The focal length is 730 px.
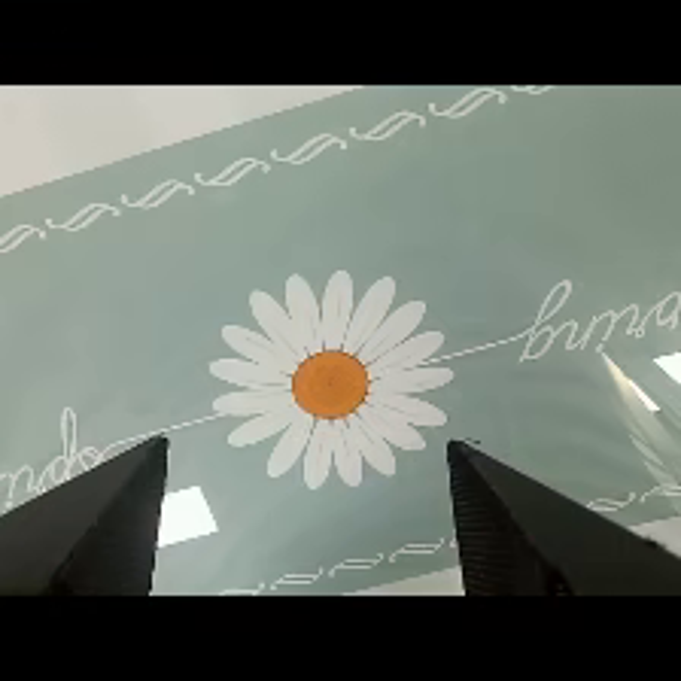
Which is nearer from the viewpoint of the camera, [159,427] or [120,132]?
[120,132]

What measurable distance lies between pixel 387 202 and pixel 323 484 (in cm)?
15.2

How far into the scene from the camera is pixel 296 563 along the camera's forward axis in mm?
405

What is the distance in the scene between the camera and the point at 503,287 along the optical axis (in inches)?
13.53

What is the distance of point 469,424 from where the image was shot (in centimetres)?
37.3

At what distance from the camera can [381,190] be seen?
1.058ft

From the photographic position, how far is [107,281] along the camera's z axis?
334 mm

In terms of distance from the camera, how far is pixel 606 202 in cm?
32.9

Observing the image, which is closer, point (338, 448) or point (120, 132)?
point (120, 132)

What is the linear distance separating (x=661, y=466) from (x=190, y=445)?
0.249 metres

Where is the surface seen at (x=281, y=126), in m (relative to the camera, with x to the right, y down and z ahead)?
(-0.015, -0.096, 0.310)

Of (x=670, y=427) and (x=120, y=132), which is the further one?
(x=670, y=427)

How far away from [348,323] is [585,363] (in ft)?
0.395

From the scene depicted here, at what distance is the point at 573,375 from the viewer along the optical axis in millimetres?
364

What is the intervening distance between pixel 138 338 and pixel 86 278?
37 millimetres

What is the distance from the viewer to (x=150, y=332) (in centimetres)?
34.6

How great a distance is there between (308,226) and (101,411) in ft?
0.454

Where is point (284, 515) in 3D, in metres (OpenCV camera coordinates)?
(-0.017, 0.087, 0.392)

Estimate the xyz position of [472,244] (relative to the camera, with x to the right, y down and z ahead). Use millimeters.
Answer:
(71, -49, 334)

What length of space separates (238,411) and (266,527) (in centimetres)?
7.2

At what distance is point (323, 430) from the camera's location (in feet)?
1.218
